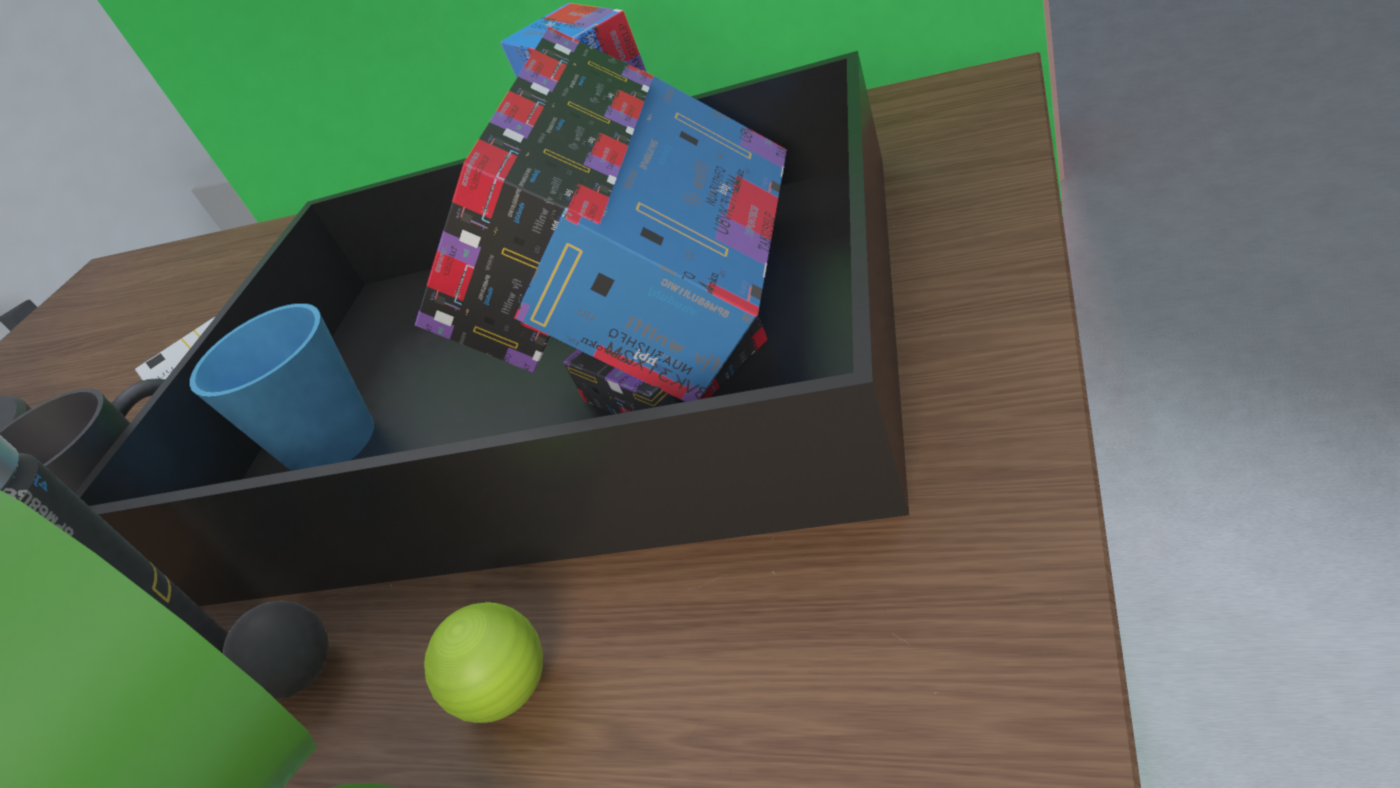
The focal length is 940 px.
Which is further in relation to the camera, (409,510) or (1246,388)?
(1246,388)

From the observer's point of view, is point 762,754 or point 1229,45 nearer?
point 762,754

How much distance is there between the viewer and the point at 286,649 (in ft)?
1.31

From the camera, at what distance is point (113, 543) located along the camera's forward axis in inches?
15.51

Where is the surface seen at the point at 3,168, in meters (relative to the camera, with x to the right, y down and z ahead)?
(-1.869, -0.605, 2.519)

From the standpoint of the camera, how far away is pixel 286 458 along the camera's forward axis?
529 mm

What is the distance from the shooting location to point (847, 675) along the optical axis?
341 millimetres

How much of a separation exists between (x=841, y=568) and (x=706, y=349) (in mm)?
120

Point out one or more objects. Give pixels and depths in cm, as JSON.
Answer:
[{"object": "ball", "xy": [279, 647], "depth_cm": 39.8}]

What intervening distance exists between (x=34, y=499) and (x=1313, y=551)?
138.6 cm

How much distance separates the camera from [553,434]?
378 millimetres

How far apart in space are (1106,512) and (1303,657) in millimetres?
312

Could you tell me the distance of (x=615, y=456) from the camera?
381 millimetres

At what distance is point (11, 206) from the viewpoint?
8.379 ft

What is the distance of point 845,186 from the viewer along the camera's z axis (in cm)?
59.2

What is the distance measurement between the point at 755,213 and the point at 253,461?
1.129ft

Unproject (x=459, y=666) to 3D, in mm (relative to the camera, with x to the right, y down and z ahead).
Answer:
(-89, 101, 349)

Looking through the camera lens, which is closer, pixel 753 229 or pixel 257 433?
pixel 753 229
